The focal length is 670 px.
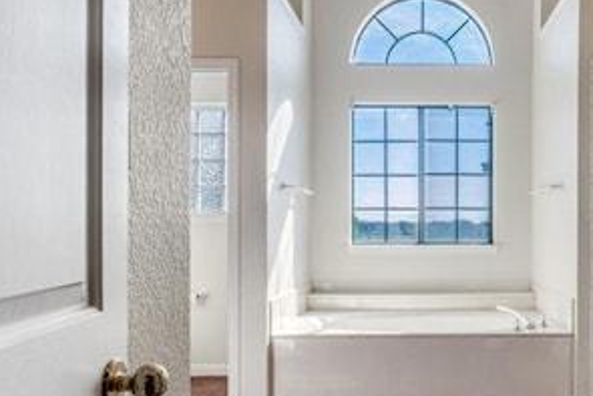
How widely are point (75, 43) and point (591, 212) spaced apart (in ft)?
10.6

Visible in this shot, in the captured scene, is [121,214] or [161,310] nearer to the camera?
[121,214]

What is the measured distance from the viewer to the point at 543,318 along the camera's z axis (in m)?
4.07

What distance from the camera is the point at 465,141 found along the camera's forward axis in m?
5.02

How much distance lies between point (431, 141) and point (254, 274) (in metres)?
2.00

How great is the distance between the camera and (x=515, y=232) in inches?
191

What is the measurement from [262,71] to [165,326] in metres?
2.66

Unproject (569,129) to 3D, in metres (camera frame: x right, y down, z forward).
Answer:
(1.57, -0.40, 3.65)

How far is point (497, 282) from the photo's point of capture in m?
4.83

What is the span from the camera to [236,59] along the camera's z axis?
3883 millimetres

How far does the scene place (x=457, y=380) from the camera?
3.59 meters

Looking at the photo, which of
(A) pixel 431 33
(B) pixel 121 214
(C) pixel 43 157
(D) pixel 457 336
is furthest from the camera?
(A) pixel 431 33

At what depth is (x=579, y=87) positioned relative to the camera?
11.5 ft

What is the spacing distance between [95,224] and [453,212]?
4405 mm

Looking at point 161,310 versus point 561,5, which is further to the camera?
point 561,5

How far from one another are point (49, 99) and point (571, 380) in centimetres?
343

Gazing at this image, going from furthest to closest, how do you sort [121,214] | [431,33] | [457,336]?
1. [431,33]
2. [457,336]
3. [121,214]

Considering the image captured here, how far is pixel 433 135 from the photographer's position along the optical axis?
5.07 meters

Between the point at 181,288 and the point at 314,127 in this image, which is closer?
the point at 181,288

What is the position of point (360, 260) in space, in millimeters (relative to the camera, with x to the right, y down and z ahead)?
(498, 475, 5047)

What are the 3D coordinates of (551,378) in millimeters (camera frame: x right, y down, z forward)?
(1418, 1014, 3498)

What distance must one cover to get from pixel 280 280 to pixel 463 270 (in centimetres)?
155

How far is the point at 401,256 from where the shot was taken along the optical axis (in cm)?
500
